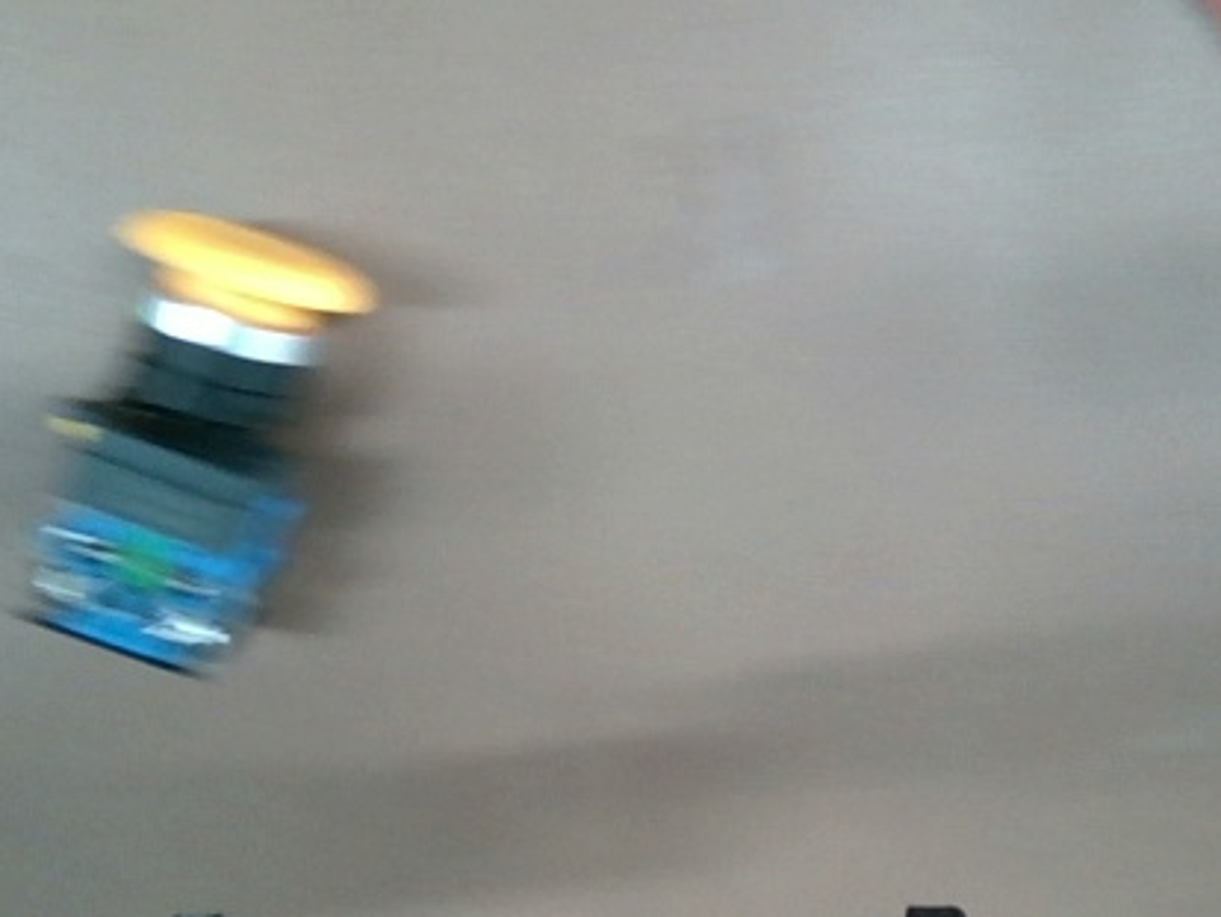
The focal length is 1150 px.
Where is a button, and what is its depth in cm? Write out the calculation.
Location: (181, 479)
Opposite edges: (113, 651), (260, 228)
Span in pixels = √((260 − 113)² + (651 − 228)²) = 448 px
Actual span ≈ 8.2 cm
Depth = focal length × actual span / span in pixels = 1150 × 8.2 / 448 = 21.0 cm
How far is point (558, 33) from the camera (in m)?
0.22
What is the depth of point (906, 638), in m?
0.24
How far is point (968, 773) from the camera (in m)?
0.25
